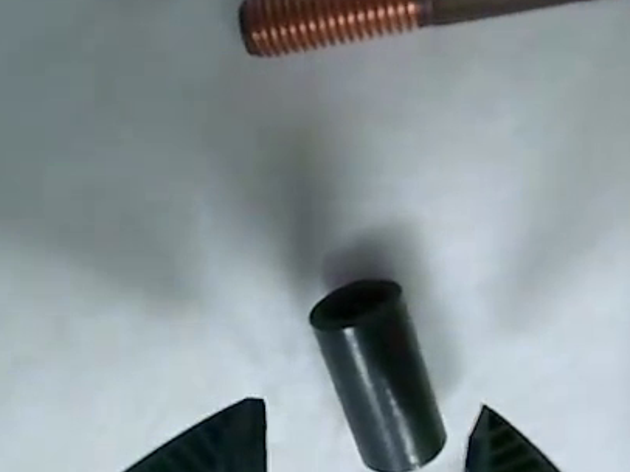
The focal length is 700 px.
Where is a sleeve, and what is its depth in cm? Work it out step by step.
Position in the image: (377, 376)
Opposite edges: (347, 285), (417, 468)
Apparent span = √((417 − 347)² + (468 − 285)²) = 196 px
Actual span ≈ 3.7 cm
Distance from the camera = focal length × actual span / apparent span = 700 × 3.7 / 196 = 13.2 cm
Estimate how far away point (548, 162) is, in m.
0.122
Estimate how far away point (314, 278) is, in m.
0.133
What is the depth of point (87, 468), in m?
0.154
